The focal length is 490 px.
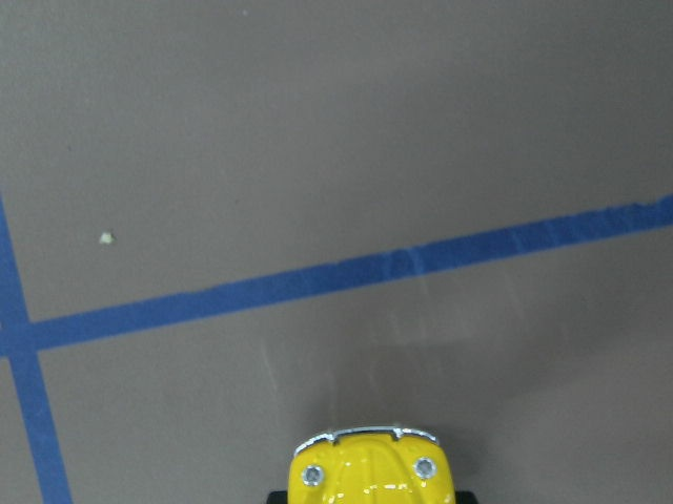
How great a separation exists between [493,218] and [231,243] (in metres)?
0.090

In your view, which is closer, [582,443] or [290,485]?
[290,485]

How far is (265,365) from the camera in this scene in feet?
0.554

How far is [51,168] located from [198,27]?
69 mm

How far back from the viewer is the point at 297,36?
0.537 feet

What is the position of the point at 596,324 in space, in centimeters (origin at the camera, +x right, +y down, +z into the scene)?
(9.0, 2.5, 17.0)

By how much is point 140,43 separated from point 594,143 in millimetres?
157

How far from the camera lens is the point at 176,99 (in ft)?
0.540

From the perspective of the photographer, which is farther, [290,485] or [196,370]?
[196,370]

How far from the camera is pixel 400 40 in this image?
0.538 ft

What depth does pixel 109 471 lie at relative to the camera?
0.561 ft

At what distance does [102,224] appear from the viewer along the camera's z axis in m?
0.166

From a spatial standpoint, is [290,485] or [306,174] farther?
[306,174]

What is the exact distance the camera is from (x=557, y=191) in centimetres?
16.7

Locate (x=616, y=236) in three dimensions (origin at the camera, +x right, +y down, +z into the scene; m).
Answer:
(0.097, -0.006, 0.168)

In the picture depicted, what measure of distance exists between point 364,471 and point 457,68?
13.0cm

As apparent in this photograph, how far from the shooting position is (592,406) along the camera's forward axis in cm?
17.1

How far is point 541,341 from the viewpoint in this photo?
17.0 centimetres

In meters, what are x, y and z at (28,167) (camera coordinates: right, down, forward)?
(-0.104, -0.029, 0.165)

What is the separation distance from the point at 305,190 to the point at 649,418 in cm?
14.4
